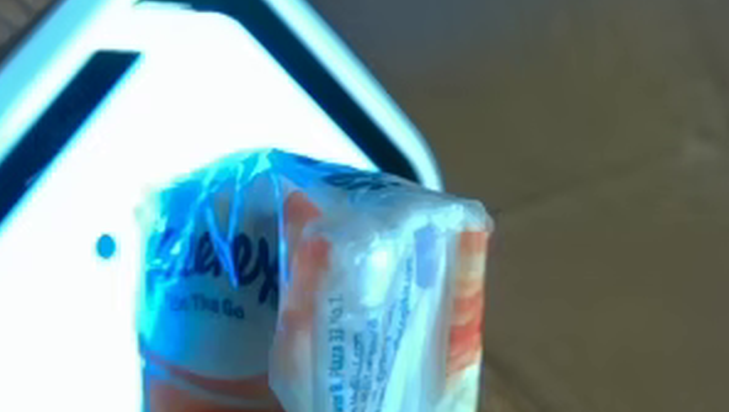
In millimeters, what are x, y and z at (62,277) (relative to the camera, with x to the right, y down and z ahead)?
(-45, 11, 118)

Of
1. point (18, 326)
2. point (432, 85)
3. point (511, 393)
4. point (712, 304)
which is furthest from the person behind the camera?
point (511, 393)

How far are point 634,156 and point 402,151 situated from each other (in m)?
0.093

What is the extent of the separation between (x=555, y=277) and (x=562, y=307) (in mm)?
15

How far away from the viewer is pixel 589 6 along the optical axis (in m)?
0.192

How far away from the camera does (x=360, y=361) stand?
8.4 centimetres

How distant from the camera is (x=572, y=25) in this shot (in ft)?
0.647

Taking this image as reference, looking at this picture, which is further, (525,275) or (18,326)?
(525,275)

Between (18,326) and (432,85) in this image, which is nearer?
(18,326)

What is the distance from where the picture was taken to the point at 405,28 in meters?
0.214

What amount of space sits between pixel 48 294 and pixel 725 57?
158 millimetres

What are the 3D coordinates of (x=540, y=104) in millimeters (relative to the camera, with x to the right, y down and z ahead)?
(48, -27, 218)

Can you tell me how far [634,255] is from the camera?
247 millimetres

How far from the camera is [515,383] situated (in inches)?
12.07

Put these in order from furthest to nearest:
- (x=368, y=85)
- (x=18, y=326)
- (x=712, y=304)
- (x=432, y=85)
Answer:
(x=712, y=304), (x=432, y=85), (x=368, y=85), (x=18, y=326)

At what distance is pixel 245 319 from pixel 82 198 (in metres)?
0.045

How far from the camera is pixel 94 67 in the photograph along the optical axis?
0.119m

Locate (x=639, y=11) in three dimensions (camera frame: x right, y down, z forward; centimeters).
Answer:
(6.4, -4.6, 18.9)

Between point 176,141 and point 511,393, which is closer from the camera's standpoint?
point 176,141

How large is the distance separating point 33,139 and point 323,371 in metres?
0.060

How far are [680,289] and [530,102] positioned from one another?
83mm

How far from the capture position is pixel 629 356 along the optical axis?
284mm

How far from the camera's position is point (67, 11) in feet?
0.382
